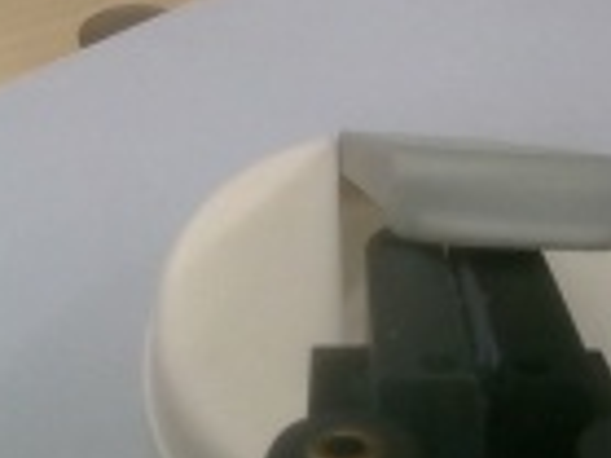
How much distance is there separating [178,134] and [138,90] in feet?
0.097

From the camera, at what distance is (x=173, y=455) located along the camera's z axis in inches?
4.65

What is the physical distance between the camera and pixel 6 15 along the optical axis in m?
0.427

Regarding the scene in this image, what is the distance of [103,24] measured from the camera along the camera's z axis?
42.8 cm

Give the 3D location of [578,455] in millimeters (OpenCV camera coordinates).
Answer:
(21, 17, 71)

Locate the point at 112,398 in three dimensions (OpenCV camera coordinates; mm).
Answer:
(-52, 46, 262)

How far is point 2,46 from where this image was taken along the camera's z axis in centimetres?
41.1

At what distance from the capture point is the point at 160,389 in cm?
13.0

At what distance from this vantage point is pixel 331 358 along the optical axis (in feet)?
0.298

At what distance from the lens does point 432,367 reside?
8.0 cm

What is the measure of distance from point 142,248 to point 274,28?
0.444 ft

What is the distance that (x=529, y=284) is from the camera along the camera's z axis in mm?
92

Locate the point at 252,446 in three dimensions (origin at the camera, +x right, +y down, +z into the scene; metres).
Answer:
(-0.005, 0.022, 0.098)

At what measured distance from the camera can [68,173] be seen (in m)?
0.325
